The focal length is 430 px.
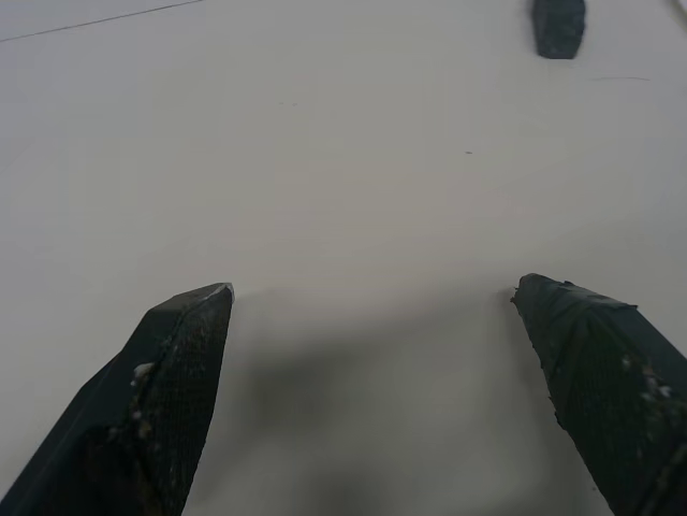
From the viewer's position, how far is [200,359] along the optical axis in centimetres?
7.9

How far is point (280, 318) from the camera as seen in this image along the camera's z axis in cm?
10.6

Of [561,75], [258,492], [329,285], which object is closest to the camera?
[258,492]

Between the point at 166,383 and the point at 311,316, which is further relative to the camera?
the point at 311,316

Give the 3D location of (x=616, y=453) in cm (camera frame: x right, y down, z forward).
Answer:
(4.3, 3.1, 6.6)

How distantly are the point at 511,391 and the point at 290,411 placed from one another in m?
0.05

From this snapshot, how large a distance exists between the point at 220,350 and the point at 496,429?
61 mm

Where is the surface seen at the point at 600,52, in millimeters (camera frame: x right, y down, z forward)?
(90, -73, 146)

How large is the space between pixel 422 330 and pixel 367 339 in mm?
13

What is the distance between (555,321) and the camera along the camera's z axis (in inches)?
3.28

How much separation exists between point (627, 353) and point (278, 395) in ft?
0.23

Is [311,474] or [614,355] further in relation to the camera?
[311,474]

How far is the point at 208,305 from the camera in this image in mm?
85

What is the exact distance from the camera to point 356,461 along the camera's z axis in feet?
0.30

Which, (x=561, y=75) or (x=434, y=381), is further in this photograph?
(x=561, y=75)

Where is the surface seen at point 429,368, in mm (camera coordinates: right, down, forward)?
(20, 25, 99)

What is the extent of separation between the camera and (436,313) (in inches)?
4.12

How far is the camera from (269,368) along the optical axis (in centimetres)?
10.0

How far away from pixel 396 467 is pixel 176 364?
0.05 metres

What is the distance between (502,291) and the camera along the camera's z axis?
10.6cm

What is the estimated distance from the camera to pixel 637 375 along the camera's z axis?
6.2 centimetres

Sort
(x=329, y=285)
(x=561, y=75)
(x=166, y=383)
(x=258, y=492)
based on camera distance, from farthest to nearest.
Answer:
(x=561, y=75) > (x=329, y=285) > (x=258, y=492) > (x=166, y=383)

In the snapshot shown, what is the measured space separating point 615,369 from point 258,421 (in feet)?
0.23
